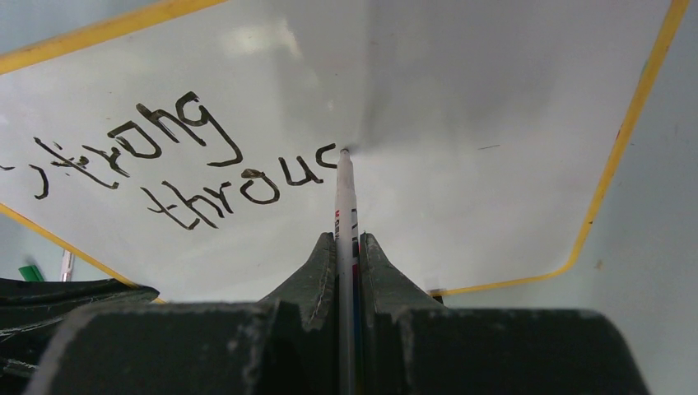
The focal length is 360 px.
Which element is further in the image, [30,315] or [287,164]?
[30,315]

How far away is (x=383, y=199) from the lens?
0.706 ft

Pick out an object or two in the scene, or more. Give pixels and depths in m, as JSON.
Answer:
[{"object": "pen", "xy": [344, 193], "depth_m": 0.146}]

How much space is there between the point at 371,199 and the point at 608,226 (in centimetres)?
23.1

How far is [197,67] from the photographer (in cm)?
14.5

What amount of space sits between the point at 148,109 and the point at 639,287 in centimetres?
38.8

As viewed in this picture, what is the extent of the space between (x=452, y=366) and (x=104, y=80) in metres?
0.174

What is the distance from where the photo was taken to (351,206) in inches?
5.51

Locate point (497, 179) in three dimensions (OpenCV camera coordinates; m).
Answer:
(0.085, -0.011, 0.206)

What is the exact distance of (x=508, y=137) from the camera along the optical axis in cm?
18.1

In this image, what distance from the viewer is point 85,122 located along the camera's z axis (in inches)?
6.39

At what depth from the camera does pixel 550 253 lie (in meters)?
0.271

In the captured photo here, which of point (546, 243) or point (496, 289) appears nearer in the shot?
point (546, 243)

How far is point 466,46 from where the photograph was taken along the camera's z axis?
0.144 meters

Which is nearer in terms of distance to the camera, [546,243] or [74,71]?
[74,71]

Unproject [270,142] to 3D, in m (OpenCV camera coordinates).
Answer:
(-0.041, -0.028, 0.177)

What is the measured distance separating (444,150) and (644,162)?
0.750ft

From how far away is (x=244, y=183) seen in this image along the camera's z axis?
198mm
